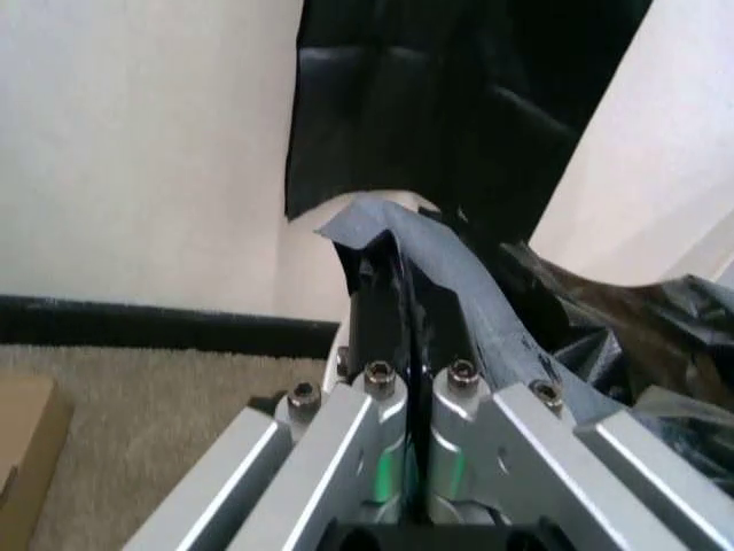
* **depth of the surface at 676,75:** 0.427 m
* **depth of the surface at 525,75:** 0.344 m
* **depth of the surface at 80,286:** 0.403 m
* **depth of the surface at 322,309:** 0.501 m
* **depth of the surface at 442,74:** 0.360 m
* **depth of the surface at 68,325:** 0.416 m
